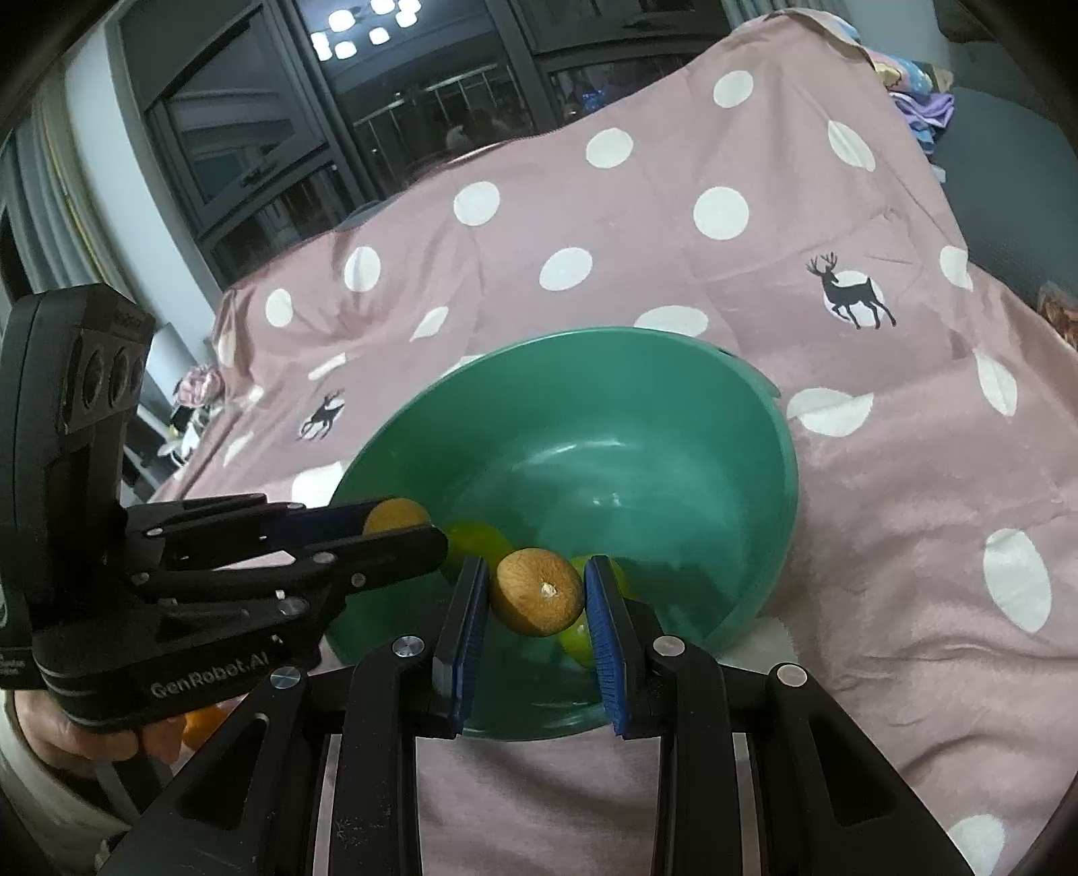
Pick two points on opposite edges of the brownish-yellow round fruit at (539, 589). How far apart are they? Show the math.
True size ≈ 2.5 cm
Opposite edges: (525, 636), (551, 552)
Apparent size = √((551 − 525)² + (636 − 552)²) = 88 px
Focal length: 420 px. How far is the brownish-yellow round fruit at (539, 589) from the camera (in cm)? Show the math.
Depth = focal length × true size ÷ apparent size = 420 × 2.5 ÷ 88 = 11.9 cm
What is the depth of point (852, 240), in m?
0.290
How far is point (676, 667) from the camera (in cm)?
7.0
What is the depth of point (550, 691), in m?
0.162
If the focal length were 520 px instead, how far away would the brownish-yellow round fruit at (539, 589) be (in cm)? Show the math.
Depth = focal length × true size ÷ apparent size = 520 × 2.5 ÷ 88 = 14.8 cm
